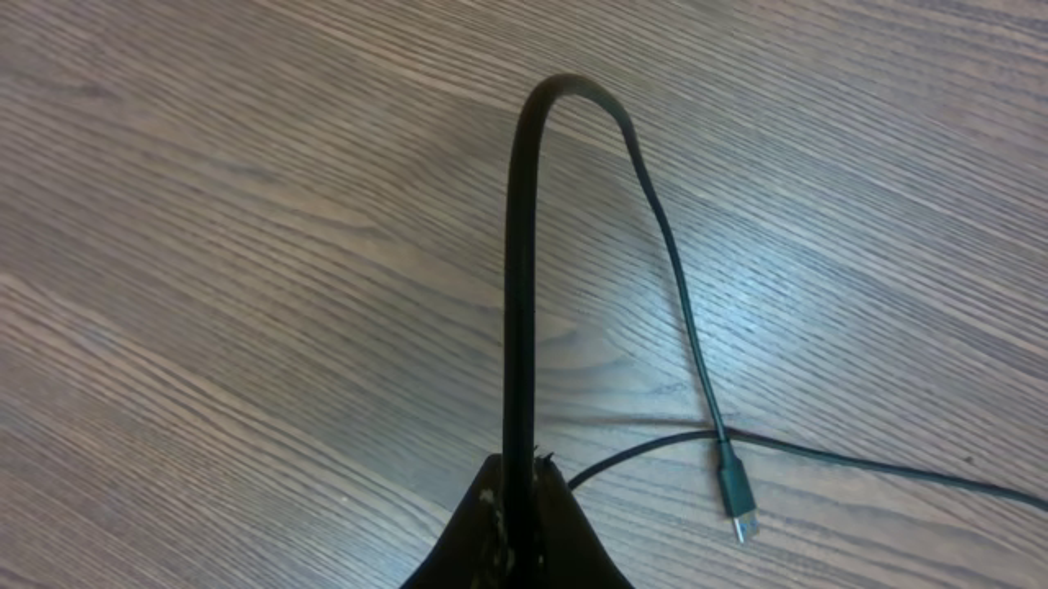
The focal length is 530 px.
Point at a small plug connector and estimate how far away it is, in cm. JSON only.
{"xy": [737, 493], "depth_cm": 27.3}
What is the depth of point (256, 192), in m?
0.295
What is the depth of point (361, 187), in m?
0.289
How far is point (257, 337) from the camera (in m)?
0.299
